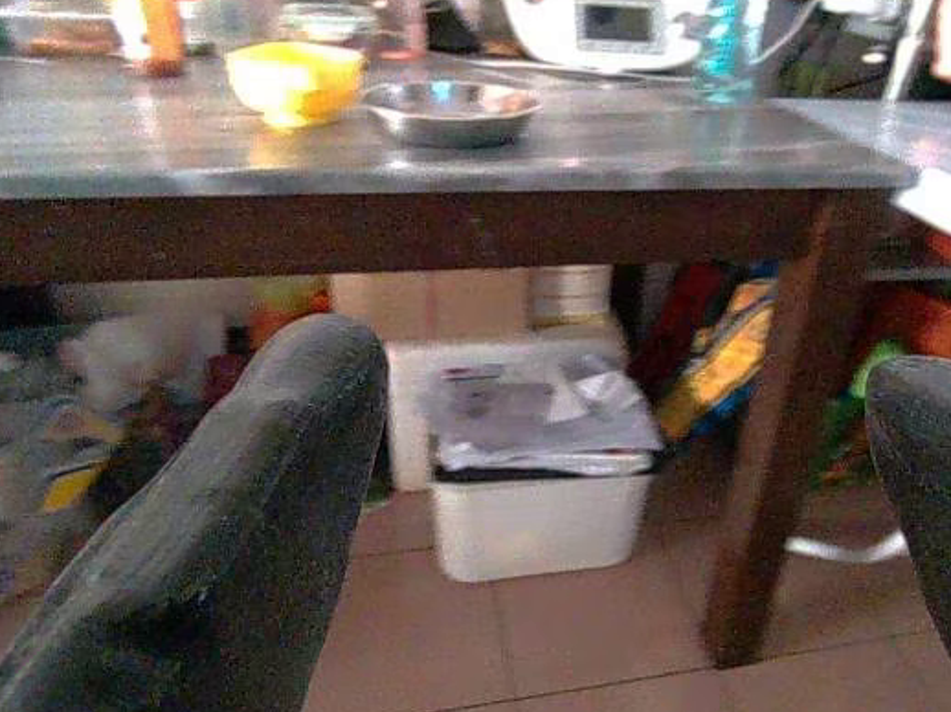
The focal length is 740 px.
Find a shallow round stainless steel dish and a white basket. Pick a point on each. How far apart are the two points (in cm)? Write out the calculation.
Shallow round stainless steel dish: pixel (465, 123), depth ≈ 58.0 cm
White basket: pixel (509, 527), depth ≈ 105.5 cm
Gap across the image ≈ 45.2 cm
Depth gap = 105.5 - 58.0 = 47.5 cm
Distance = √(gap across the image² + depth gap²) = √(45.2² + 47.5²) = 65.6 cm
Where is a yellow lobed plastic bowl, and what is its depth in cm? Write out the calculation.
Position in the image: (298, 85)
Opposite edges: (232, 85), (360, 85)
Apparent size = 360 - 232 = 128 px
True size ≈ 10.6 cm
Distance = focal length × true size / apparent size = 740 × 10.6 / 128 = 61.3 cm
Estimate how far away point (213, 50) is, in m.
0.913
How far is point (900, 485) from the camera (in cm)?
9.3
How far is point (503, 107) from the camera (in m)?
0.682
